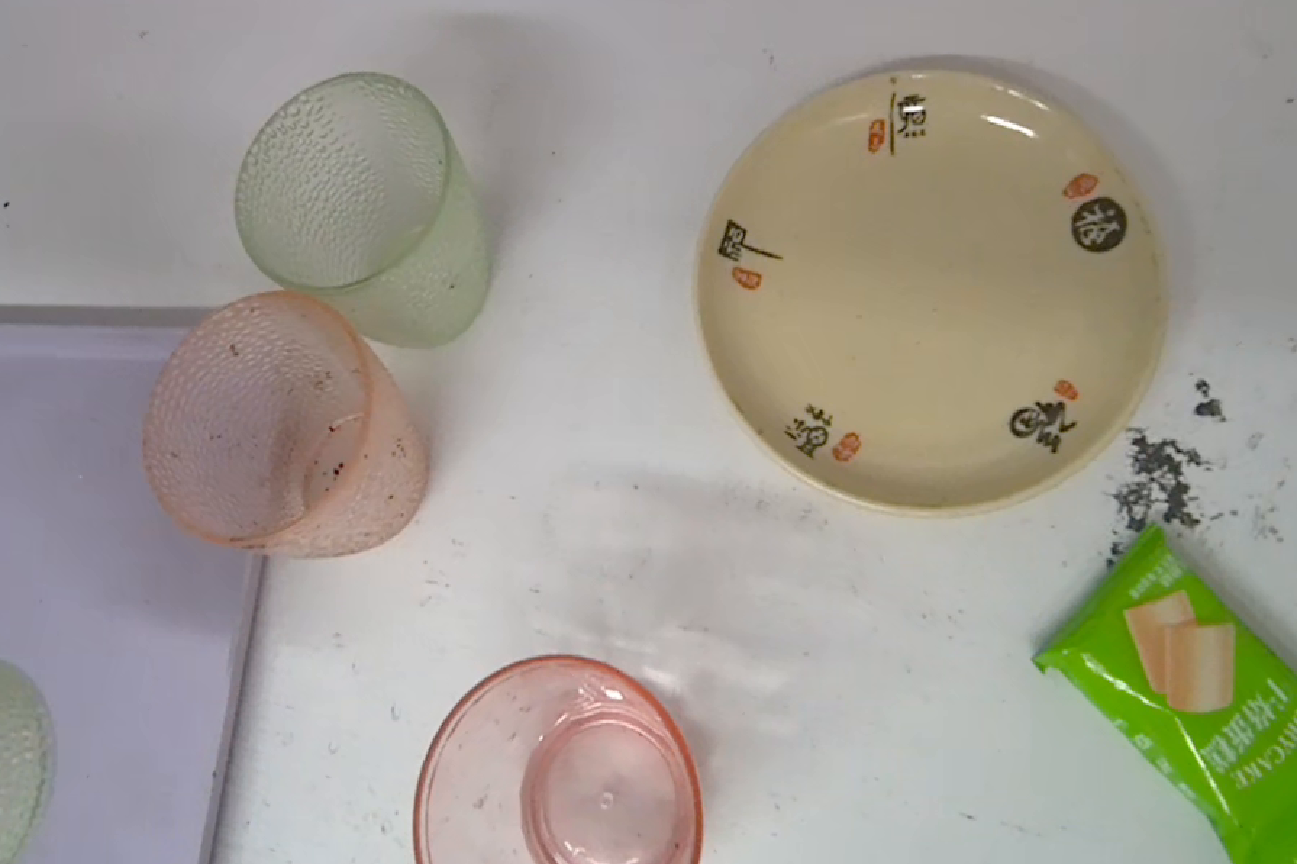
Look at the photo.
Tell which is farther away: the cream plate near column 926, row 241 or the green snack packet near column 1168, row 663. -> The cream plate.
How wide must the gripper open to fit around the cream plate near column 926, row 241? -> Roughly 5.9 inches.
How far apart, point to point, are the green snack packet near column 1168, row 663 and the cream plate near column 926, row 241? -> Roughly 5.8 inches.
